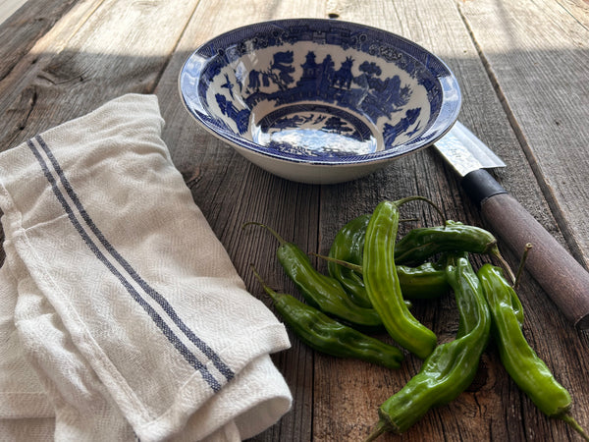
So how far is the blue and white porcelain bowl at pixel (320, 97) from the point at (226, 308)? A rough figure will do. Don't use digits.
Twenty-six centimetres.
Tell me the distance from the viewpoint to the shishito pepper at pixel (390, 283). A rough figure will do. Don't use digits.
Forty-three centimetres.
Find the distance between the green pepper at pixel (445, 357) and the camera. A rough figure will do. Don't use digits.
Forty-one centimetres.
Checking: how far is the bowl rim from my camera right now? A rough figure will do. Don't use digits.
Forty-eight centimetres.
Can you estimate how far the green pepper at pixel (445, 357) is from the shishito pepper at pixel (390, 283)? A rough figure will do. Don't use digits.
Five centimetres.
